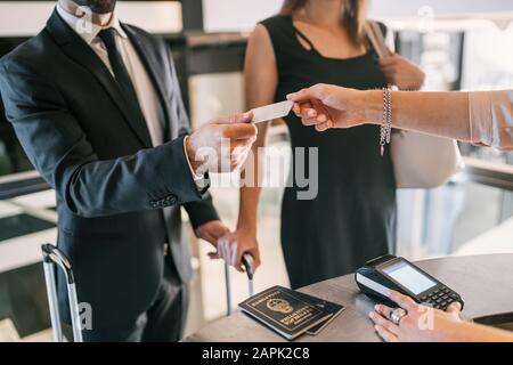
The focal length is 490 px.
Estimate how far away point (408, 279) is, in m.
0.91
